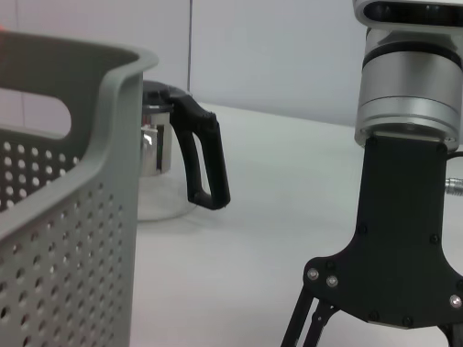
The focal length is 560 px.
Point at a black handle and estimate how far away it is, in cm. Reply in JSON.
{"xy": [190, 119], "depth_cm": 49.0}
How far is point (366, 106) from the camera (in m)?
0.279
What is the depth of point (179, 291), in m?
0.424
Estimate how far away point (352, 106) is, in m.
0.885
